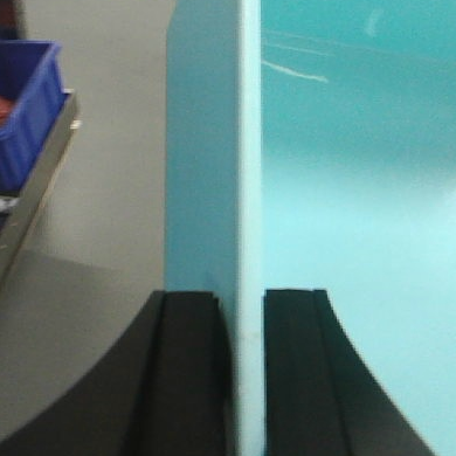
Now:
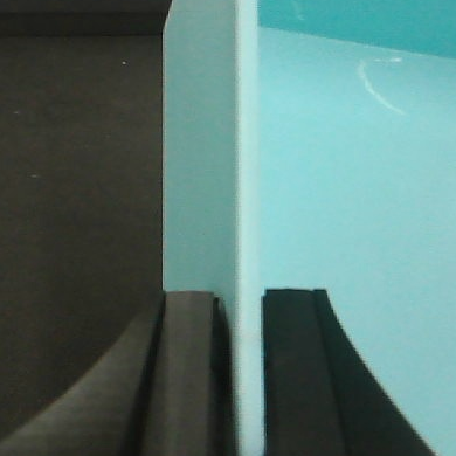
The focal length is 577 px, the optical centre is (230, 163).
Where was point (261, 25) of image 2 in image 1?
[265, 22]
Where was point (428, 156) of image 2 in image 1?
[435, 155]
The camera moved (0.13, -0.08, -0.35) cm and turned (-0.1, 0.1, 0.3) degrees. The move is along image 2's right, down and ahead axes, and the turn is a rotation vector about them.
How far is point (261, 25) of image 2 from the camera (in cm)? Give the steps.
Same point in image 1: (265, 22)
Lens distortion: small
Corrected for the turn = (265, 22) rotated by (0.1, -0.1, -0.3) degrees = (263, 21)
Shift in y = 21 - 25 = -4 px, too small to triangulate
Depth ≈ 26.2 cm
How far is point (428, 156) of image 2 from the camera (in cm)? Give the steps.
Same point in image 1: (435, 155)
Lens distortion: small
Corrected for the turn = (435, 155) rotated by (0.1, -0.1, -0.3) degrees = (434, 153)
Shift in x = 434 - 428 = 6 px, too small to triangulate
Depth ≈ 24.7 cm
